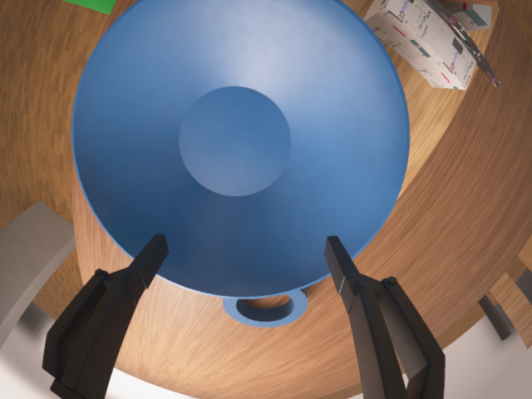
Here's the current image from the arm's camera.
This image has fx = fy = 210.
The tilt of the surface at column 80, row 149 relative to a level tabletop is 62 deg.
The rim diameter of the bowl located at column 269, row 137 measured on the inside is 10 inches.
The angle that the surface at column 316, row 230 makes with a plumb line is 50 deg.
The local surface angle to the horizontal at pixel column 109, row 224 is 60 deg.
